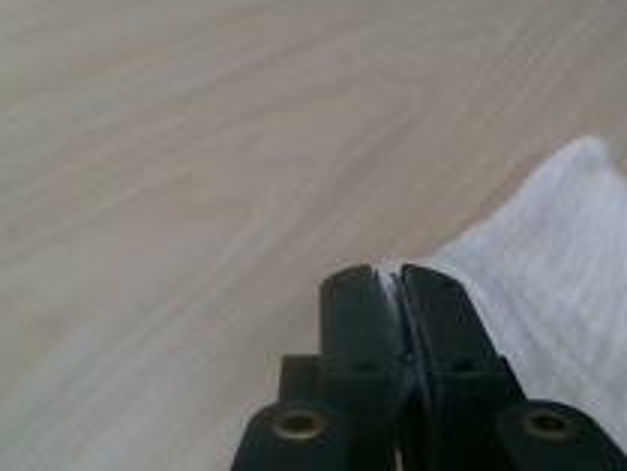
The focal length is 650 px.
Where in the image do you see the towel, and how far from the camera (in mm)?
(616, 310), 267 mm

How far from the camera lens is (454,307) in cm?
9.3

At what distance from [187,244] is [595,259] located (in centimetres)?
17.9

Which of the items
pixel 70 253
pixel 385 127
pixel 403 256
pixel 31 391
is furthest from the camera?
pixel 385 127

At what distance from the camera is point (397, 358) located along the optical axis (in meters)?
0.084

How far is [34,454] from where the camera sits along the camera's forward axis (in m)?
0.159

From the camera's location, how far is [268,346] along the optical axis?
202 mm

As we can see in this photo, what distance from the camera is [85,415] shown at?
17.0 centimetres

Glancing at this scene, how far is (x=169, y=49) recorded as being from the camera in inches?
11.03

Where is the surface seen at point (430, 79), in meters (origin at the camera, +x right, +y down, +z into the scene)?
(0.060, -0.079, 0.337)

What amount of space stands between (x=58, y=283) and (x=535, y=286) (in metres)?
0.178

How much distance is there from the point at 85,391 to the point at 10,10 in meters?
0.166

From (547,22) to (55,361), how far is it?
1.263ft

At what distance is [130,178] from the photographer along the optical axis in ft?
0.745

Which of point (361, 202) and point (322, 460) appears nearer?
point (322, 460)

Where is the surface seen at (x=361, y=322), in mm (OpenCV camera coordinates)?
(7, 12, 90)

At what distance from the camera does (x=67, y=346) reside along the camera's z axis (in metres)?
0.180

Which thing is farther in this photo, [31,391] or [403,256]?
[403,256]
